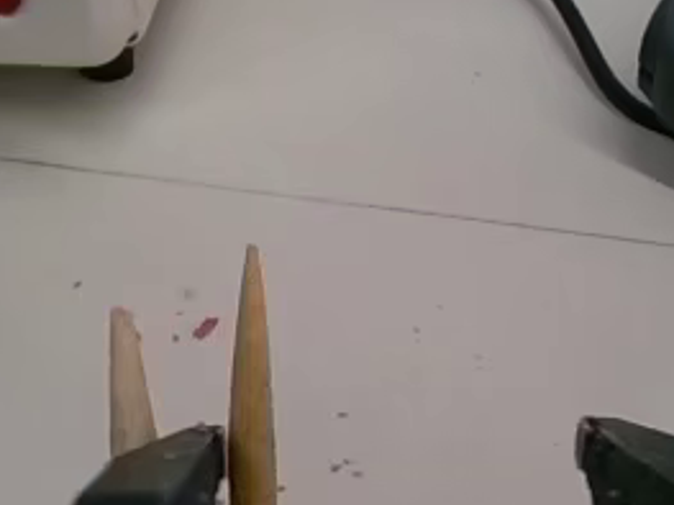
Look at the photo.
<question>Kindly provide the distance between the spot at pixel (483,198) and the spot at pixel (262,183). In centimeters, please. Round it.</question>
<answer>~6cm</answer>
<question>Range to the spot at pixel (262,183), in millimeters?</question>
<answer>~301mm</answer>
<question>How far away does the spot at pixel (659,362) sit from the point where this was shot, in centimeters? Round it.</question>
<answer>~24cm</answer>
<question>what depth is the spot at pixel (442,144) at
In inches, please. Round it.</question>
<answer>~12in</answer>
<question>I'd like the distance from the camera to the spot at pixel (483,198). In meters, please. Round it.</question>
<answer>~0.29m</answer>
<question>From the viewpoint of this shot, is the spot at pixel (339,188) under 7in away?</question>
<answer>no</answer>
